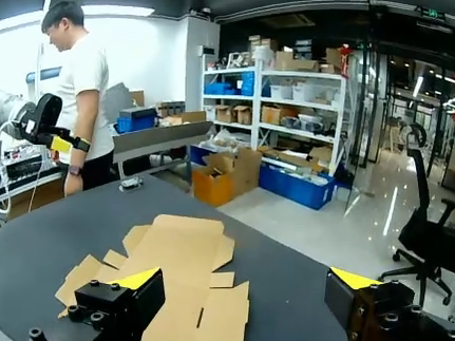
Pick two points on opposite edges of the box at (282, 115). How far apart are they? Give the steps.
Actual span ~ 44.8 cm
Edge pixels: (262, 115), (297, 115)
Span in the image = 297 - 262 = 35 px
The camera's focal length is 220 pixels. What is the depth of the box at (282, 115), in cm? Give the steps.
Depth = focal length * actual span / span in the image = 220 * 44.8 / 35 = 281.6 cm
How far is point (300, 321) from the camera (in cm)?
32.0
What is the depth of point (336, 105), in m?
2.18
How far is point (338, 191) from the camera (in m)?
2.39
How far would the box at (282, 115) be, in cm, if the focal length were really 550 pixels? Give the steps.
Depth = focal length * actual span / span in the image = 550 * 44.8 / 35 = 704.0 cm
